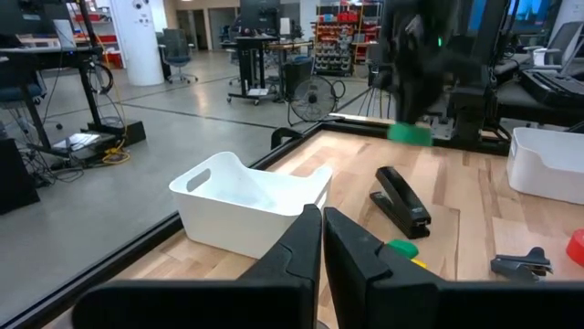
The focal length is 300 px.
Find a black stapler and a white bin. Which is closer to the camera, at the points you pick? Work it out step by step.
Black stapler: at (396, 200), depth ≈ 43.3 cm
White bin: at (238, 214), depth ≈ 34.3 cm
Comparison: 34.3 < 43.3
Closer to the camera: white bin
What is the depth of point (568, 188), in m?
0.467
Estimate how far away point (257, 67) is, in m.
4.530
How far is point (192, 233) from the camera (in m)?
0.395
